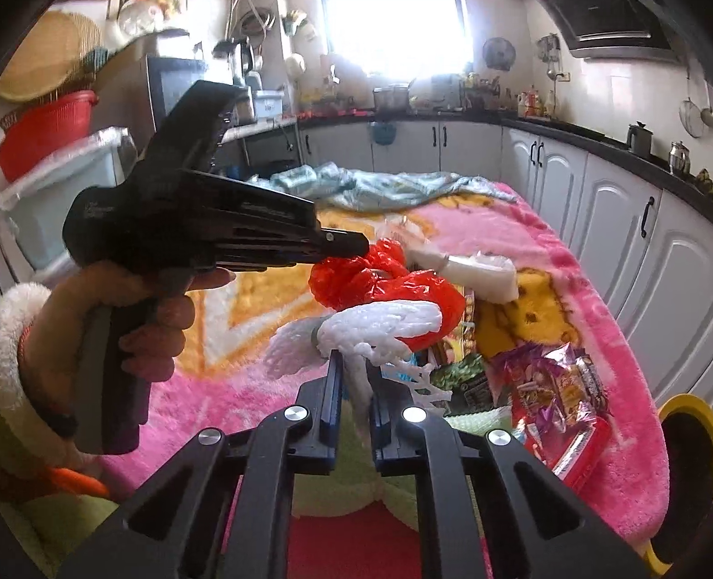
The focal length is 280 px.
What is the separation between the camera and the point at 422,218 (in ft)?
1.58

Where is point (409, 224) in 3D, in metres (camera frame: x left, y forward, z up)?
(-0.065, 0.332, 0.080)

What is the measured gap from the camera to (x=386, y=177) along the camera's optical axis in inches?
24.68

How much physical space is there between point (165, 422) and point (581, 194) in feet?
4.28

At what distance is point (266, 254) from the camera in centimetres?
15.2

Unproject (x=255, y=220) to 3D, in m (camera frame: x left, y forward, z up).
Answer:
(0.044, 0.115, 0.030)

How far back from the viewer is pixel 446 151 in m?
1.48

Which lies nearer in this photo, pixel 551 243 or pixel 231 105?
pixel 231 105

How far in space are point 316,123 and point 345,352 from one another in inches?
66.75

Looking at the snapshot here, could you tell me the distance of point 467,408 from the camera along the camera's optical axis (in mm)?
159

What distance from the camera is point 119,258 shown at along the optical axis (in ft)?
0.31

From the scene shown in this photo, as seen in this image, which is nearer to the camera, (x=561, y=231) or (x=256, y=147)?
(x=561, y=231)

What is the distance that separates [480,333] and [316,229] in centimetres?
20.1

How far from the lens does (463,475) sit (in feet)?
0.17

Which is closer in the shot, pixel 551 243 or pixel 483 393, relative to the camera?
pixel 483 393

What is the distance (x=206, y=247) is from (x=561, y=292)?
0.37m

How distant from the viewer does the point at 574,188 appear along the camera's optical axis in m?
0.81
